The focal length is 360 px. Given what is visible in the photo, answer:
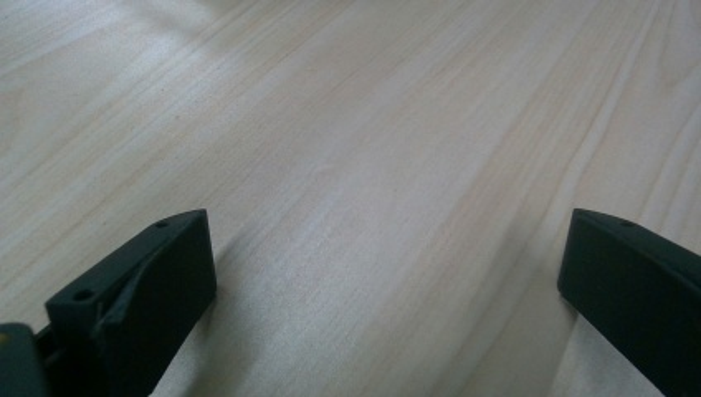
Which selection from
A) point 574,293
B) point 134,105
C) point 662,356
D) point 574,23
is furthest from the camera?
point 574,23

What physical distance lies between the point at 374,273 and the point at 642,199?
0.291ft

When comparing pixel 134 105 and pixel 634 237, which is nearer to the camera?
pixel 634 237

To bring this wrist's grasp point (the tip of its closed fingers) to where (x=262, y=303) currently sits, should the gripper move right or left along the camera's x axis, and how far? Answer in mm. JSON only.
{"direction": "left", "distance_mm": 34}

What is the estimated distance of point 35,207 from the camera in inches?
4.36

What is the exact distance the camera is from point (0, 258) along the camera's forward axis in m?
0.103

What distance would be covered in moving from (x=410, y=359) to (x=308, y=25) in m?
0.131

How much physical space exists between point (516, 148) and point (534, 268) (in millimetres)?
42

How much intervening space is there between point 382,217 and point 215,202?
0.052 metres

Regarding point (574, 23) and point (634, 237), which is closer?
point (634, 237)

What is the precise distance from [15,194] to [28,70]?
0.055 m

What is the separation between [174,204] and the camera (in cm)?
11.2

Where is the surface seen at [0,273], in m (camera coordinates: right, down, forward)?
(-0.099, 0.021, 0.101)

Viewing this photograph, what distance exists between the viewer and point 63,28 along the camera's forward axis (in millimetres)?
144

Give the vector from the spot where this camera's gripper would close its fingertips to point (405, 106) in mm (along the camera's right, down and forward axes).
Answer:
(10, -41, 17)

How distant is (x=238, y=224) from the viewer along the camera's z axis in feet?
0.361

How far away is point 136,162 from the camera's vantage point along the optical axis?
11.9cm

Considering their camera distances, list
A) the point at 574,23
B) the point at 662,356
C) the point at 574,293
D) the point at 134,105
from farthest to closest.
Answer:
1. the point at 574,23
2. the point at 134,105
3. the point at 574,293
4. the point at 662,356

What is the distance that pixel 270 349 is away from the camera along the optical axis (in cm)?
9.4

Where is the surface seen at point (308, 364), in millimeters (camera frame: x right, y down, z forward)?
(-11, 43, 93)

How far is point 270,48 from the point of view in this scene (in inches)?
5.57

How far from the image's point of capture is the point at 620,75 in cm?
13.7

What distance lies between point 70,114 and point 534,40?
18.2 centimetres

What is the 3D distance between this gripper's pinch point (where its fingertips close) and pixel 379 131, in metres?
0.033

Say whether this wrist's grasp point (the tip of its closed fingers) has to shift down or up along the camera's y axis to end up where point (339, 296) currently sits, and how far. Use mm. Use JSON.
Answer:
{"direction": "down", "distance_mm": 20}

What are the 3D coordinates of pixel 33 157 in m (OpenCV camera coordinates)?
(-0.106, -0.014, 0.119)

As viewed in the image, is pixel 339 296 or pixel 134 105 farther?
pixel 134 105
